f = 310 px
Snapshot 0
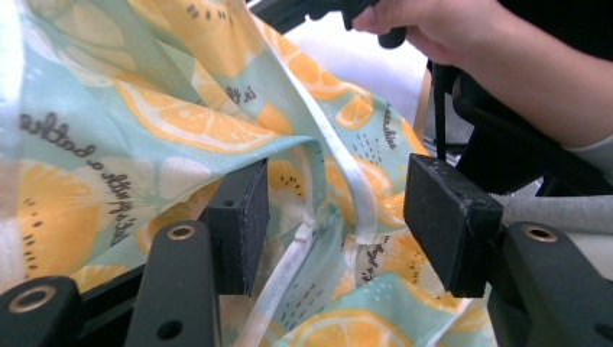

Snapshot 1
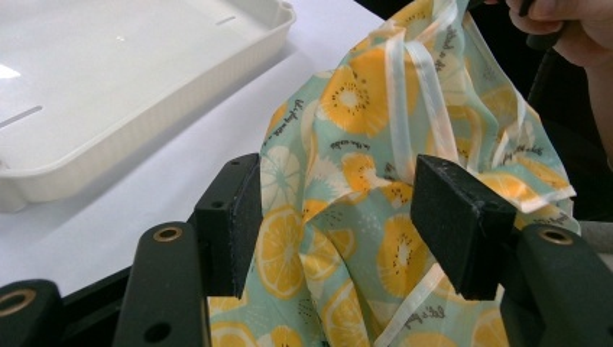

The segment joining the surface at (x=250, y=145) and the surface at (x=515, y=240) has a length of 23 cm.
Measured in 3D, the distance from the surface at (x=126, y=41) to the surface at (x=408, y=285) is 31 cm.
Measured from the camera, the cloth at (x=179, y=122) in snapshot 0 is 11 cm away.
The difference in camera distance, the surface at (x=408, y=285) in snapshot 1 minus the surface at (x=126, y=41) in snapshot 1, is -13 cm.
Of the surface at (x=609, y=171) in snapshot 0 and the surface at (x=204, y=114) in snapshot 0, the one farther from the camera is the surface at (x=609, y=171) in snapshot 0.
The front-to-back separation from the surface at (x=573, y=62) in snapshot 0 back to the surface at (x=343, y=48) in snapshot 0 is 10 cm.
